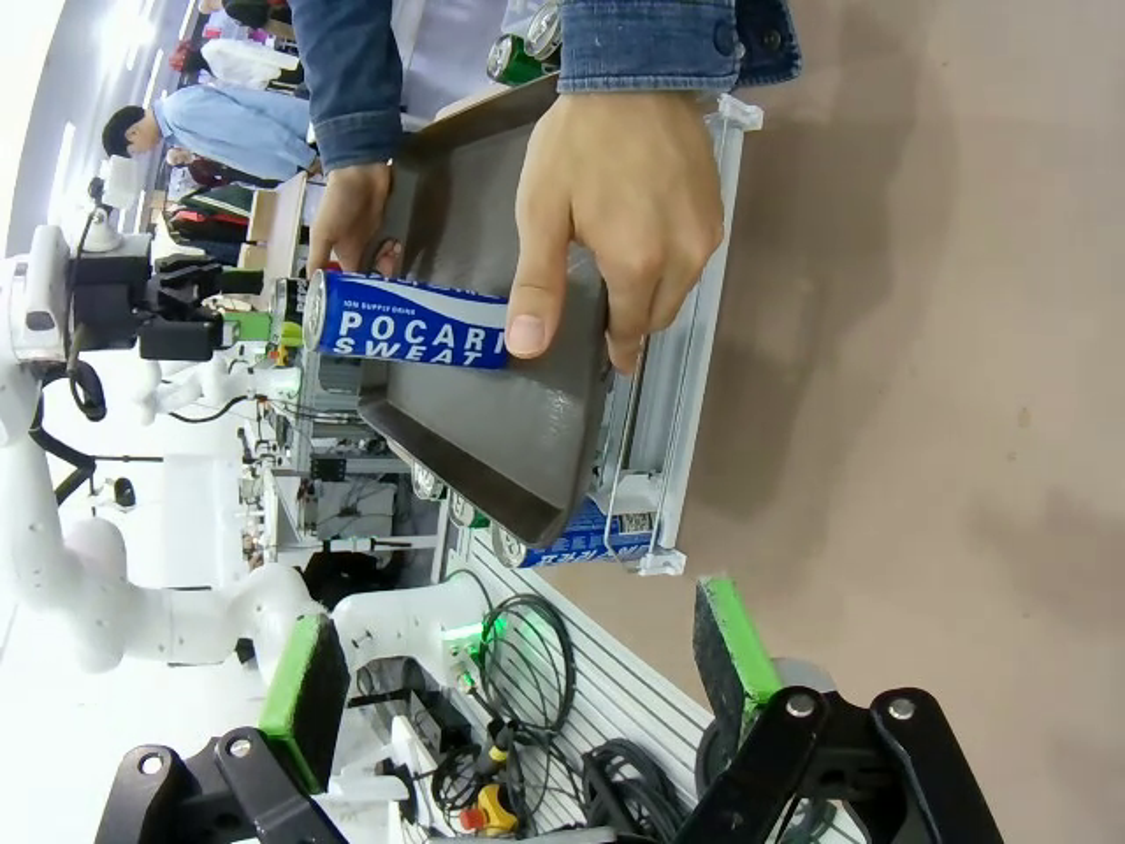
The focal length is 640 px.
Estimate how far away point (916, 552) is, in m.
0.35
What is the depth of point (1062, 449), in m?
0.27
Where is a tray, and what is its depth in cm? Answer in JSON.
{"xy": [510, 435], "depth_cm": 45.0}
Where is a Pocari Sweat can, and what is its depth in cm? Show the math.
Position in the image: (373, 315)
Opposite edges: (403, 359), (410, 282)
Size in pixels = sqrt((410 - 403)**2 + (359 - 282)**2) = 77 px
True size ~ 4.8 cm
Distance from the camera = focal length * true size / size in pixels = 640 * 4.8 / 77 = 39.9 cm
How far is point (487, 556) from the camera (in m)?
1.09
